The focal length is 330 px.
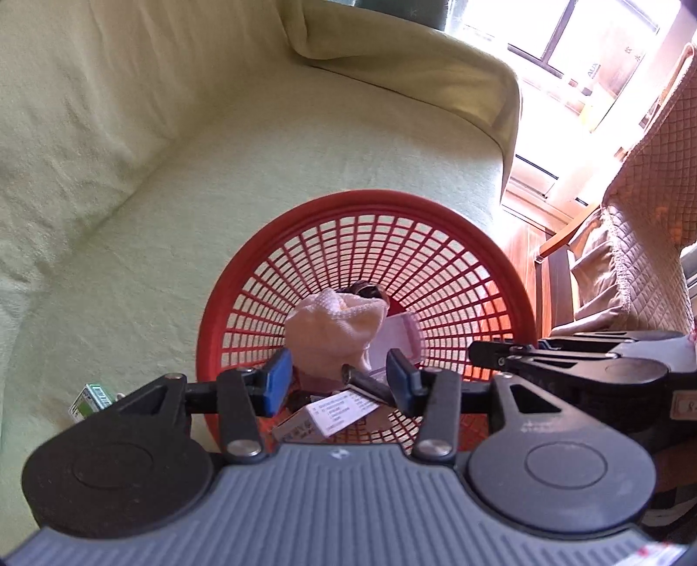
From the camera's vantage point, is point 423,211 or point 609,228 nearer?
point 423,211

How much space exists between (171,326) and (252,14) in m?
0.58

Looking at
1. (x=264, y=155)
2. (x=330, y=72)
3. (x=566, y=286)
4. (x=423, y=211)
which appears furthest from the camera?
(x=566, y=286)

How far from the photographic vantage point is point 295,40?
59.2 centimetres

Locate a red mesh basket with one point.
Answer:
[435, 217]

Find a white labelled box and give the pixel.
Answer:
(331, 413)

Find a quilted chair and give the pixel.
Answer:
(631,240)

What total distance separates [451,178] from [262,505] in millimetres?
557

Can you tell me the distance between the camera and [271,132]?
20.22 inches

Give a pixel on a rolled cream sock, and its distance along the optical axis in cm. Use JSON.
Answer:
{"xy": [331, 331], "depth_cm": 25.4}

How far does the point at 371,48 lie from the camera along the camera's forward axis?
23.25 inches

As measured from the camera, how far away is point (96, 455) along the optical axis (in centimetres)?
4.7

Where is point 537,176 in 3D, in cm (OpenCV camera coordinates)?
(81.5, -43.7, 111.4)

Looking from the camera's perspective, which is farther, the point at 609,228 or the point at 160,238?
the point at 609,228

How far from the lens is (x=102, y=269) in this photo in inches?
14.93

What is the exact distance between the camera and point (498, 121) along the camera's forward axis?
0.62 metres

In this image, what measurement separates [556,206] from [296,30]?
1.17 metres

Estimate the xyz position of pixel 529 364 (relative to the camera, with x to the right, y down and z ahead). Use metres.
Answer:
(0.103, 0.045, 0.151)

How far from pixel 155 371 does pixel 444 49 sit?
0.77m

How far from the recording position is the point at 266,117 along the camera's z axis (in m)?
0.53

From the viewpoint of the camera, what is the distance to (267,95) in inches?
22.23
